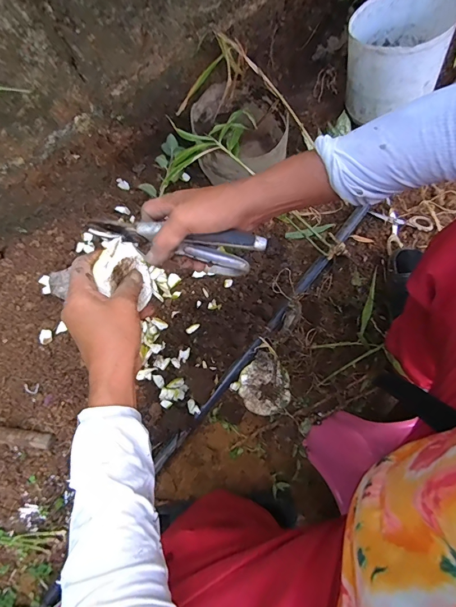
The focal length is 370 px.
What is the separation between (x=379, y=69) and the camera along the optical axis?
1.975 ft

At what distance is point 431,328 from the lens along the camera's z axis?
467 millimetres

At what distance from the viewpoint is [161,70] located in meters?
0.60

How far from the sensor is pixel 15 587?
576mm

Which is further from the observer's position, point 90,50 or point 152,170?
point 152,170

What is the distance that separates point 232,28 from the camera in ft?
2.09

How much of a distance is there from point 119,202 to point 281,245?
0.33m

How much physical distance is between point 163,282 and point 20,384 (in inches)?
11.53

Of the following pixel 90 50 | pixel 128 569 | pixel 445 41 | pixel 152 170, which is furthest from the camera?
pixel 152 170

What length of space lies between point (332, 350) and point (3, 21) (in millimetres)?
635

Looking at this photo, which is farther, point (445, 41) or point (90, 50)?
point (445, 41)

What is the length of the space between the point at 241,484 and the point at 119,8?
2.438 feet

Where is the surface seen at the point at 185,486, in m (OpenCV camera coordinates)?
(-0.075, 0.324, 0.644)

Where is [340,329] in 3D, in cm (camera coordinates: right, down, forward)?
(20.1, 4.6, 65.3)

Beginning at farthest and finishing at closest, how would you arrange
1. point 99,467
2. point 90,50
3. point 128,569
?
point 90,50 > point 99,467 > point 128,569

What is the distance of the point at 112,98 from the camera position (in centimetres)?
58.1

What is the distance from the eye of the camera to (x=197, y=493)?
64.7cm

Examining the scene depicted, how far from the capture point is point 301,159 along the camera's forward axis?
31.8 cm

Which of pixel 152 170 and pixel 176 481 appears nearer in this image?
pixel 176 481

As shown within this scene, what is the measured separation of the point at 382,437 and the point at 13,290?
651mm

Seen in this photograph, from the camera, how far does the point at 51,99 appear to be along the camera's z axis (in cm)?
51.5

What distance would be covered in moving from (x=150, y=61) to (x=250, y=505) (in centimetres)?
71.6

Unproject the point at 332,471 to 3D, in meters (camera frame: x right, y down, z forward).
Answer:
(0.165, 0.267, 0.579)
